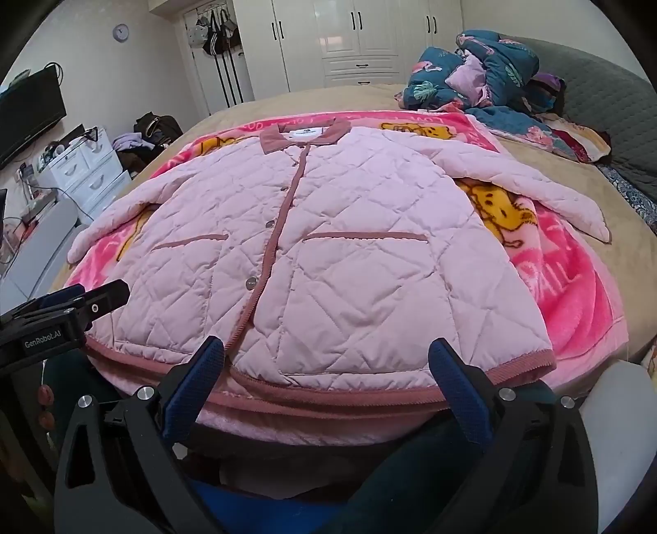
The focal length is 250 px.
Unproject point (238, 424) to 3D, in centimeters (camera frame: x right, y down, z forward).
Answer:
(-8.5, 14.8, 20.0)

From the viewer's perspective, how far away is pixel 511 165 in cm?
37.0

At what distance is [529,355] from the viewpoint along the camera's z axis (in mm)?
141

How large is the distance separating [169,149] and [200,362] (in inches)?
49.73

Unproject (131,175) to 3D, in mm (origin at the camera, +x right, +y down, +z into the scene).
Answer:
(-1417, -690, 1321)

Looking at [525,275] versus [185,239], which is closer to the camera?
[525,275]

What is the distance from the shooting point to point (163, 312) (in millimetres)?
238

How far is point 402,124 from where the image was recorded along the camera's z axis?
634mm

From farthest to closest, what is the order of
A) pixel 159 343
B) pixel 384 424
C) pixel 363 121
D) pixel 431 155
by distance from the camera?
pixel 363 121 → pixel 431 155 → pixel 159 343 → pixel 384 424

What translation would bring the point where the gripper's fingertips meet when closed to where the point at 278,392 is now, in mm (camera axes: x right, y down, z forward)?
(-40, 62, 56)

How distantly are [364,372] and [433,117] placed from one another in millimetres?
869

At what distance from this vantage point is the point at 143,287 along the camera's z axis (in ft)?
0.881

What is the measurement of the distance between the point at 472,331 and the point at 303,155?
462 mm

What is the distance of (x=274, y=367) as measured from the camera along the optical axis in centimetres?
19.2

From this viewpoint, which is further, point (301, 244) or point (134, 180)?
point (134, 180)

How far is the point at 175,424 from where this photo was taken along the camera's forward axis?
61 mm

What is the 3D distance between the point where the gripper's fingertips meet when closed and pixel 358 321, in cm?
7.6

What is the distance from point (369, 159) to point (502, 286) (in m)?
0.334

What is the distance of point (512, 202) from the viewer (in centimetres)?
33.9

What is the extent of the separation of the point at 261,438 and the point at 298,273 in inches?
6.79

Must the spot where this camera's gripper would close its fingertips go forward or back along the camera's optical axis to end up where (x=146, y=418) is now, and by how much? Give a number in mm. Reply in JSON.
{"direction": "back", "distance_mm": 79}

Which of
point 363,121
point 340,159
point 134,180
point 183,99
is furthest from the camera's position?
point 183,99

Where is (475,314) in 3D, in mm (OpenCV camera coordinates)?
(126, 37, 185)

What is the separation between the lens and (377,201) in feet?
1.074

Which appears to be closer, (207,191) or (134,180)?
(207,191)

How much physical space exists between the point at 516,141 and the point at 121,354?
1107 mm

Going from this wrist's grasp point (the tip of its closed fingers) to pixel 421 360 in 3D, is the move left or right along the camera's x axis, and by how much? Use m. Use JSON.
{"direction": "right", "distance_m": 0.072}
